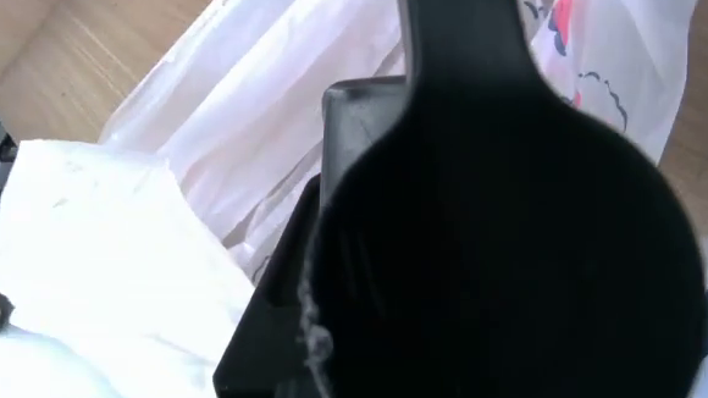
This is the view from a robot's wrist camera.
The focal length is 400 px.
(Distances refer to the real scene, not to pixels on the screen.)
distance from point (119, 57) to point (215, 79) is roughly 20.6 cm
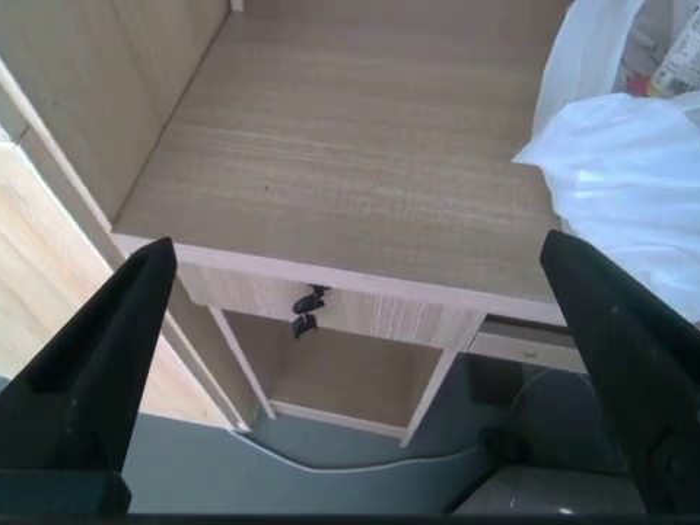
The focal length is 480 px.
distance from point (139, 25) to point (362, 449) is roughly 79.0 cm
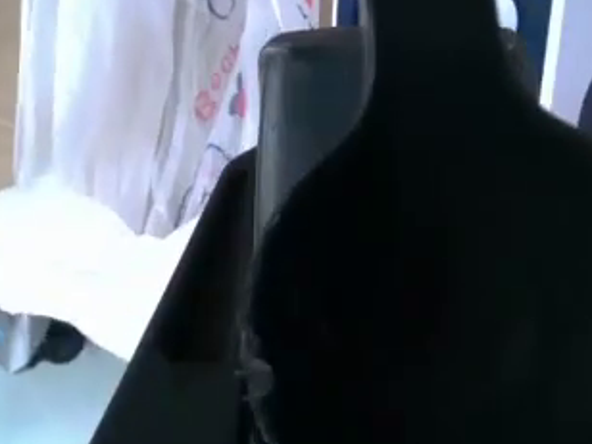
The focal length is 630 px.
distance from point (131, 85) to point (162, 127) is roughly 3.4 cm
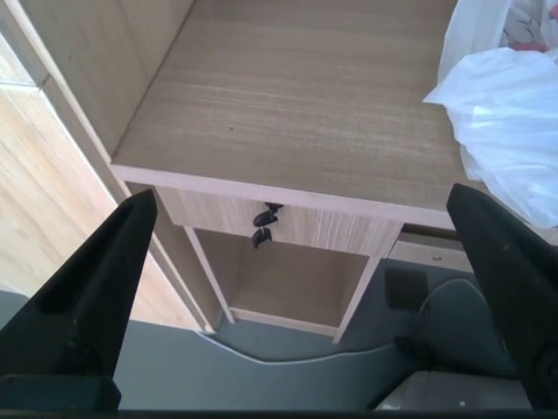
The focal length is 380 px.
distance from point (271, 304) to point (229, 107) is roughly 54.8 cm
